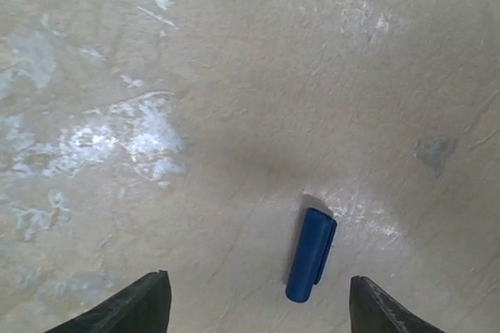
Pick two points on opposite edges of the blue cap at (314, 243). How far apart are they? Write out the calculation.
True size ≈ 4.1 cm
Opposite edges: (300, 302), (322, 211)
Apparent size = √((322 − 300)² + (302 − 211)²) = 94 px
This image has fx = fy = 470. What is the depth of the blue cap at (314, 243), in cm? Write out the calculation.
Depth = focal length × true size ÷ apparent size = 470 × 4.1 ÷ 94 = 20.5 cm
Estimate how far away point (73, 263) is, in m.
0.198
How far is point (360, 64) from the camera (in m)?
0.173
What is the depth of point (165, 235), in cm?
19.6
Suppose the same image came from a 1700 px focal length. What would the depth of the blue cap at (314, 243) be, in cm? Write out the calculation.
Depth = focal length × true size ÷ apparent size = 1700 × 4.1 ÷ 94 = 74.1 cm
